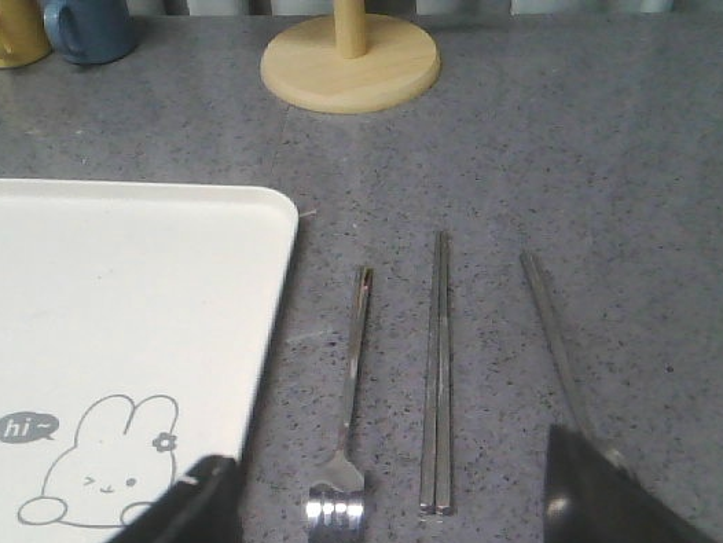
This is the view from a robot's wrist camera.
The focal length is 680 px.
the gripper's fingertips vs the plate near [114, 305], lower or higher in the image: lower
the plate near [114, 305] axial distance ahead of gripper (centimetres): 26.5
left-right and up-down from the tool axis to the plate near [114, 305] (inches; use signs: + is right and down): -6.2, 2.4
